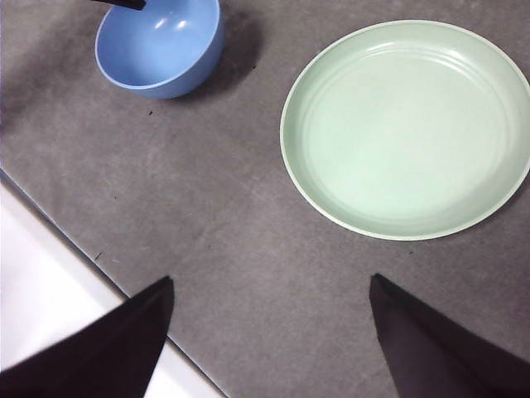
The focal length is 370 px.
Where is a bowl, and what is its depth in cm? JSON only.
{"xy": [157, 46], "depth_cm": 42.3}
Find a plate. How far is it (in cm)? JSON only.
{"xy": [406, 123], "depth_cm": 33.2}
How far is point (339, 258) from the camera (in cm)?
31.0
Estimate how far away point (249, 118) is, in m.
0.373
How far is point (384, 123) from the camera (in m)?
0.336
